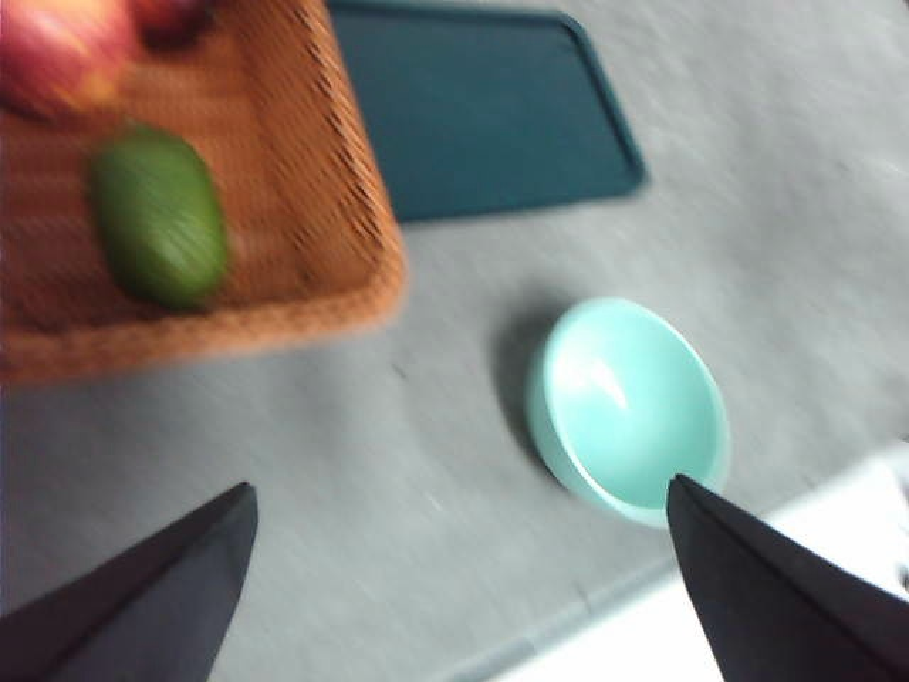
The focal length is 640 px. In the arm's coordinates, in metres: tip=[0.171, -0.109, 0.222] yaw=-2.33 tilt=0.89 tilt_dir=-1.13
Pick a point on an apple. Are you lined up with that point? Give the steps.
Apple: at (57, 58)
Spot straight below the gripper: (279, 592)
Offset right in the picture ≈ -0.127 m
Offset up in the picture ≈ 0.195 m
Picture right, in the arm's axes = (cos(yaw), sin(yaw)) = (cos(-2.33), sin(-2.33)) = (-0.688, -0.725)
Picture up, in the arm's axes = (-sin(yaw), cos(yaw)) = (0.725, -0.688)
Move = offset right × picture right + offset up × picture up = -0.127 × (-0.688, -0.725) + 0.195 × (0.725, -0.688) = (0.229, -0.042) m
New position = tip + move = (0.171, -0.109) + (0.229, -0.042) = (0.400, -0.151) m
Length of the move = √(0.229² + (-0.042)²) = 0.233 m
Lined up (within 0.02 m)? 0.233 ≥ 0.02, so no
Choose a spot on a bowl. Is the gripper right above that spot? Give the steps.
Bowl: at (632, 405)
Spot straight below the gripper: (279, 592)
Offset right in the picture ≈ 0.206 m
Offset up in the picture ≈ 0.117 m
Picture right, in the arm's axes = (cos(yaw), sin(yaw)) = (cos(-2.33), sin(-2.33)) = (-0.688, -0.725)
Picture up, in the arm's axes = (-sin(yaw), cos(yaw)) = (0.725, -0.688)
Move = offset right × picture right + offset up × picture up = 0.206 × (-0.688, -0.725) + 0.117 × (0.725, -0.688) = (-0.057, -0.230) m
New position = tip + move = (0.171, -0.109) + (-0.057, -0.230) = (0.114, -0.339) m
Length of the move = √((-0.057)² + (-0.230)²) = 0.237 m
Lined up (within 0.02 m)? 0.237 ≥ 0.02, so no
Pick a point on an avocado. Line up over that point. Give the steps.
Avocado: at (161, 216)
Spot straight below the gripper: (279, 592)
Offset right in the picture ≈ -0.076 m
Offset up in the picture ≈ 0.135 m
Picture right, in the arm's axes = (cos(yaw), sin(yaw)) = (cos(-2.33), sin(-2.33)) = (-0.688, -0.725)
Picture up, in the arm's axes = (-sin(yaw), cos(yaw)) = (0.725, -0.688)
Move = offset right × picture right + offset up × picture up = -0.076 × (-0.688, -0.725) + 0.135 × (0.725, -0.688) = (0.150, -0.038) m
New position = tip + move = (0.171, -0.109) + (0.150, -0.038) = (0.321, -0.147) m
Length of the move = √(0.150² + (-0.038)²) = 0.155 m
Lined up already (within 0.02 m)? 0.155 ≥ 0.02, so no
